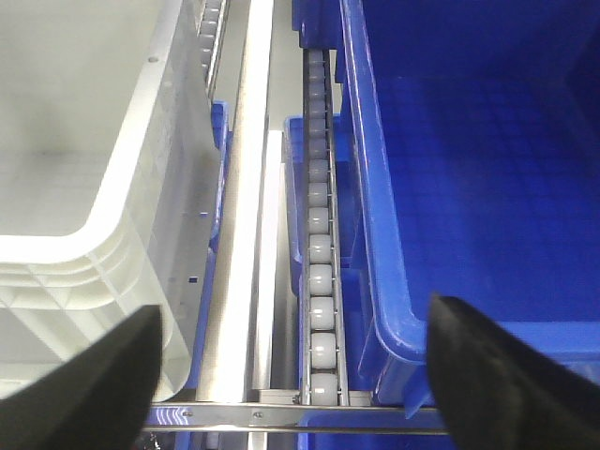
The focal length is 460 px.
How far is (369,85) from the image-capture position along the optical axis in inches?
14.61

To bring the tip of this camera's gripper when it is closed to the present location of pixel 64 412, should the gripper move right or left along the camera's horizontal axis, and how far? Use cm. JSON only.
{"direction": "left", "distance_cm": 3.5}

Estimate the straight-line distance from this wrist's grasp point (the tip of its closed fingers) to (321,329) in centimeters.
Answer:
30.7

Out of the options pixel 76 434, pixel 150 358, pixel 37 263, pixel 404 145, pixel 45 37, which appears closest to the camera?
pixel 76 434

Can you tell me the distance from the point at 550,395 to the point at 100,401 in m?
0.077

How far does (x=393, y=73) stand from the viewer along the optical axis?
24.97 inches

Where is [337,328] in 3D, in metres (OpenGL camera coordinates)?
(0.033, -0.107, -0.413)

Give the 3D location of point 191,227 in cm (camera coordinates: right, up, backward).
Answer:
(-9.6, -1.7, -41.5)

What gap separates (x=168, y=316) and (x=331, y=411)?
0.478 ft

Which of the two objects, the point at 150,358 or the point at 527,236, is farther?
the point at 527,236

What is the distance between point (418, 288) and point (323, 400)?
140mm

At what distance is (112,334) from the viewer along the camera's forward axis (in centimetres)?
9.8

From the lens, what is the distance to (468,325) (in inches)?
4.25

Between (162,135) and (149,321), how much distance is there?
210mm

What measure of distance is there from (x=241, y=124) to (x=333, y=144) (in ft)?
0.366

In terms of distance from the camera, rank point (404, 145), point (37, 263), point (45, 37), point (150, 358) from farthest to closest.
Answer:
1. point (404, 145)
2. point (45, 37)
3. point (37, 263)
4. point (150, 358)

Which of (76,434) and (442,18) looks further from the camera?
(442,18)

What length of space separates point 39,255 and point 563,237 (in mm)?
468

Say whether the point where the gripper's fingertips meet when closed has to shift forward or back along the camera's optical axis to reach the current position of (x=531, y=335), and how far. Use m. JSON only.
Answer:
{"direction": "forward", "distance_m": 0.116}

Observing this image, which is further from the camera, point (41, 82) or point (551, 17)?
point (551, 17)

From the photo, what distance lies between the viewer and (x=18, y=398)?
7.4 centimetres

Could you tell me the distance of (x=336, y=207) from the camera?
49.8 cm

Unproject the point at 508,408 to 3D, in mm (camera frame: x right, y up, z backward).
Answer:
(39, -37, -88)

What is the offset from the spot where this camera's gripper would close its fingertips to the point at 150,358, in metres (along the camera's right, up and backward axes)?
(-0.034, -0.005, 0.013)

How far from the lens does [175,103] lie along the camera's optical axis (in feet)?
1.077

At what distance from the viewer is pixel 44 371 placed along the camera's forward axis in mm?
339

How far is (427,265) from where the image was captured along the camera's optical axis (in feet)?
1.493
